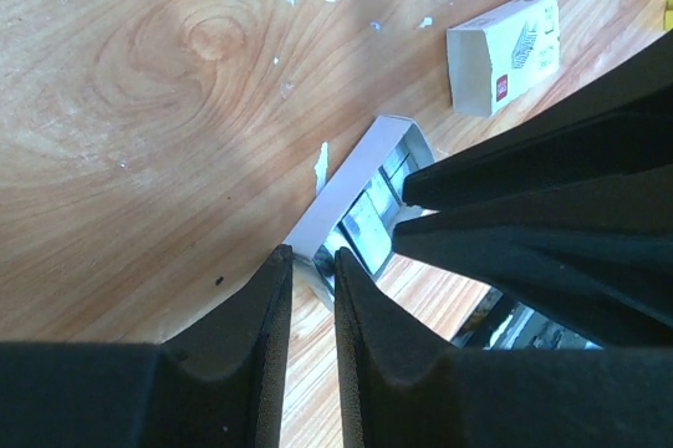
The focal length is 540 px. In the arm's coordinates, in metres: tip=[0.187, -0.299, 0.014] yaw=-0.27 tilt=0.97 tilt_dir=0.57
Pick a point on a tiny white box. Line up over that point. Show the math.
Tiny white box: at (503, 47)
Going straight down, the gripper lands at: (310, 256)
Error right in the image ≈ 0.081 m
Error up in the image ≈ 0.060 m
Image right, in the arm's axes = (cos(yaw), sin(yaw)) = (cos(-0.27), sin(-0.27)) = (0.964, -0.267)
Image up, in the arm's axes = (-sin(yaw), cos(yaw)) = (0.267, 0.964)
Move = error right × image right + error up × image up = 0.081 × (0.964, -0.267) + 0.060 × (0.267, 0.964) = (0.094, 0.036) m
Target = tip + move = (0.187, -0.299) + (0.094, 0.036) = (0.281, -0.263) m
Length of the move = √(0.094² + 0.036²) = 0.101 m
Lined up before moving (within 0.02 m)? 0.101 ≥ 0.02, so no
